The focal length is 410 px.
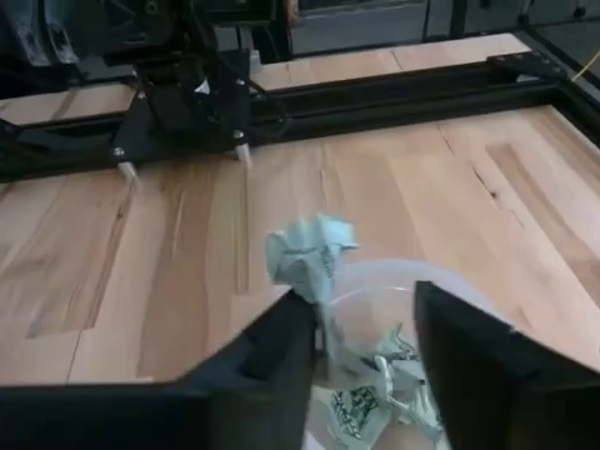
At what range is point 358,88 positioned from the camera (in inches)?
16.57

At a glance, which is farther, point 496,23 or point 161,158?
point 496,23

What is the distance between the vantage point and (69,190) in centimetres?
37.8

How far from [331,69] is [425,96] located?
0.470 feet

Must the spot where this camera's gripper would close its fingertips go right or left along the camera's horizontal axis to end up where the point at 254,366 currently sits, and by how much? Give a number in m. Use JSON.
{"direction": "left", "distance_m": 0.026}

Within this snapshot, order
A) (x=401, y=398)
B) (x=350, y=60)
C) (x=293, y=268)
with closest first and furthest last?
(x=293, y=268), (x=401, y=398), (x=350, y=60)

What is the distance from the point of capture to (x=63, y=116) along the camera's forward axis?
48.2 centimetres

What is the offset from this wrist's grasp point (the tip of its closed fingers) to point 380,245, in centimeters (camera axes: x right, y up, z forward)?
(3.8, 0.4, 17.6)

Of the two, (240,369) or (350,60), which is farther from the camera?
(350,60)

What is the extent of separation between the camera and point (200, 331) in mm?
254

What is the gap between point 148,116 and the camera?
15.60 inches

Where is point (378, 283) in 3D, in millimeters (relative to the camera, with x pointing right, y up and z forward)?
(41, -30, 207)

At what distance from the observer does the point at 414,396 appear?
0.650 ft

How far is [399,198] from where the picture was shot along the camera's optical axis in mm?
317

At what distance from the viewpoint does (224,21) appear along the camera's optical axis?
0.721ft

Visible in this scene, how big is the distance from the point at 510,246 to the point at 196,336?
8.43 inches

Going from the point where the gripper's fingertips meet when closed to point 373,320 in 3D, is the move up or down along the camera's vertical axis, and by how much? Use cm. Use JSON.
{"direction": "down", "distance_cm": 3.7}

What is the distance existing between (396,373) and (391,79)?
32.3 centimetres

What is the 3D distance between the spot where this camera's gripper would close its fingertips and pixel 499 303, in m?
0.17

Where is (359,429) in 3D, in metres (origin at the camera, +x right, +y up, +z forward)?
(0.030, -0.102, 0.199)

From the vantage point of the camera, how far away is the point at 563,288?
0.783ft

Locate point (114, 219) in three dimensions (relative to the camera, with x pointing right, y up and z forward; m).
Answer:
(-0.150, 0.005, 0.341)

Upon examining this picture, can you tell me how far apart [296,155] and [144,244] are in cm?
15.1

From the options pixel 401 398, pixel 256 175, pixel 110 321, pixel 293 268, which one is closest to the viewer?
pixel 293 268

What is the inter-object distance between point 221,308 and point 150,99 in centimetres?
20.2

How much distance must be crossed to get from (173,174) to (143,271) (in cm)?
11.4

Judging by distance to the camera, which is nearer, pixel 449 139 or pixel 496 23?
pixel 449 139
